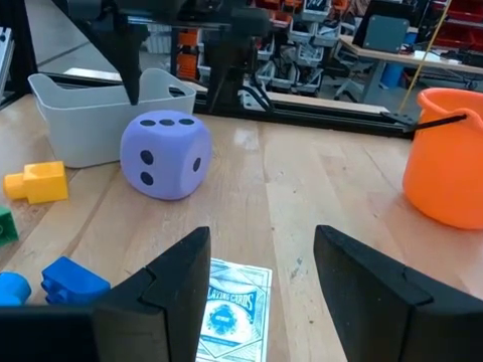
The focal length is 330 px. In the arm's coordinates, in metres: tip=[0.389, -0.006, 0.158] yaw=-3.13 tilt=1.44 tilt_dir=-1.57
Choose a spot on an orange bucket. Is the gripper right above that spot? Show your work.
Orange bucket: at (481, 152)
Where the gripper would land: below the image
Error right in the image ≈ 0.246 m
Error up in the image ≈ 0.212 m
Image right, in the arm's axes = (cos(yaw), sin(yaw)) = (cos(-3.13), sin(-3.13)) = (-1.000, -0.012)
Image up, in the arm's axes = (-sin(yaw), cos(yaw)) = (0.012, -1.000)
Move = error right × image right + error up × image up = 0.246 × (-1.000, -0.012) + 0.212 × (0.012, -1.000) = (-0.243, -0.215) m
New position = tip + move = (0.389, -0.006) + (-0.243, -0.215) = (0.146, -0.221) m
Length of the move = √((-0.243)² + (-0.215)²) = 0.324 m
Lined up (within 0.02 m)? 0.324 ≥ 0.02, so no
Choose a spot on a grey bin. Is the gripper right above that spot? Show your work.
Grey bin: at (88, 119)
Where the gripper would land: below the image
Error right in the image ≈ -0.167 m
Error up in the image ≈ 0.271 m
Image right, in the arm's axes = (cos(yaw), sin(yaw)) = (cos(-3.13), sin(-3.13)) = (-1.000, -0.012)
Image up, in the arm's axes = (-sin(yaw), cos(yaw)) = (0.012, -1.000)
Move = error right × image right + error up × image up = -0.167 × (-1.000, -0.012) + 0.271 × (0.012, -1.000) = (0.170, -0.269) m
New position = tip + move = (0.389, -0.006) + (0.170, -0.269) = (0.559, -0.275) m
Length of the move = √(0.170² + (-0.269)²) = 0.318 m
Lined up (within 0.02 m)? 0.318 ≥ 0.02, so no
